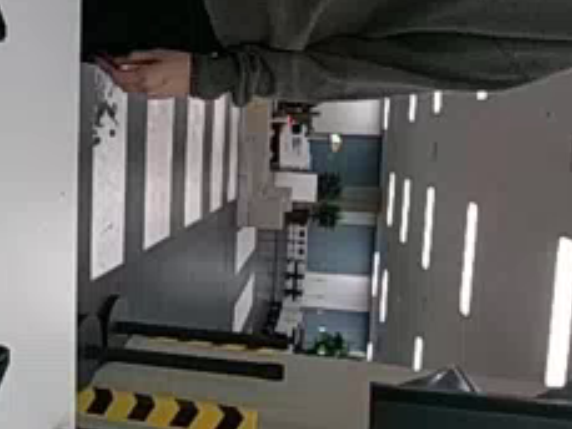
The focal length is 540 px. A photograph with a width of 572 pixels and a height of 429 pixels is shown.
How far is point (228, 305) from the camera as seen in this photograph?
6344 millimetres

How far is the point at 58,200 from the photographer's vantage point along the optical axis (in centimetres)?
50.6

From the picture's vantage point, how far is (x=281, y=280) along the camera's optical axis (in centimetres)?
1278.7

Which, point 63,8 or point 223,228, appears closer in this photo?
point 63,8

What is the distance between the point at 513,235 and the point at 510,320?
73.4 centimetres

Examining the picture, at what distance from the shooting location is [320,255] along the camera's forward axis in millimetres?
12724

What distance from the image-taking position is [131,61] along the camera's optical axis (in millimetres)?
725

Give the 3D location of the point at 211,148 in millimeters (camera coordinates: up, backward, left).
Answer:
(592, -4792, 681)

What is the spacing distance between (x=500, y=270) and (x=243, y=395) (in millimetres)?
3644

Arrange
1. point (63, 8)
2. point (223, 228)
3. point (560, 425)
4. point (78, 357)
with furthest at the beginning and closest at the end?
point (223, 228)
point (78, 357)
point (560, 425)
point (63, 8)

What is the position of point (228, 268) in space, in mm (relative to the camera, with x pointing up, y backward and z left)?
(-607, -6168, 672)

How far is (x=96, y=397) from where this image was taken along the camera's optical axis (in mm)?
2294

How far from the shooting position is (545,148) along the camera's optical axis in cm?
449.3

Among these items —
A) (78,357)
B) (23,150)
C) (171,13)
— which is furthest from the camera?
(78,357)

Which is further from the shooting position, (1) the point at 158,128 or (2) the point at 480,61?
(1) the point at 158,128

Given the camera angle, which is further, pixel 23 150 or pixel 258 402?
pixel 258 402

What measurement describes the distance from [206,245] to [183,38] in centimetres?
425.8

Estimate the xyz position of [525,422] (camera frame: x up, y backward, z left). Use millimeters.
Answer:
(-534, -1516, -604)

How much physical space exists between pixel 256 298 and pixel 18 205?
9.104m

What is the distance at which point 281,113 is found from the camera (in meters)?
9.130

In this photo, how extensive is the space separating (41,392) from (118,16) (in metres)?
0.485

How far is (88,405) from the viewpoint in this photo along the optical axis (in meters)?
2.277

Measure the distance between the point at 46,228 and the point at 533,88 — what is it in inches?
197.13
